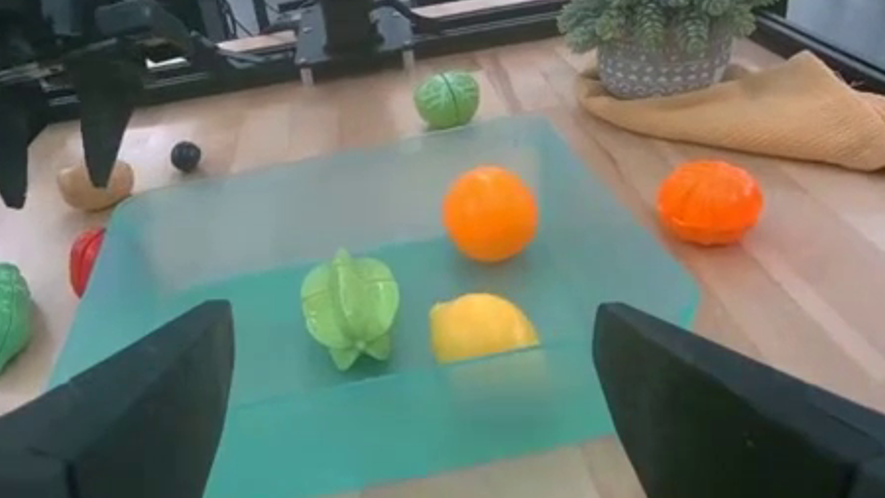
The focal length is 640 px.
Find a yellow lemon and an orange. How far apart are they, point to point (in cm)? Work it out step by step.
Yellow lemon: pixel (478, 325), depth ~ 29.2 cm
Orange: pixel (488, 203), depth ~ 35.0 cm
Difference across the image ~ 6.0 cm
Depth difference = 35.0 - 29.2 = 5.8 cm
Straight-line distance = sqrt(difference across the image**2 + depth difference**2) = sqrt(6.0**2 + 5.8**2) = 8.3 cm
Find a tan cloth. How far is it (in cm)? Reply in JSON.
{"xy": [785, 113], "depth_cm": 41.4}
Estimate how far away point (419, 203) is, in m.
0.395
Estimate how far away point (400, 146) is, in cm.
37.7
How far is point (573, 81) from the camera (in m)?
0.561
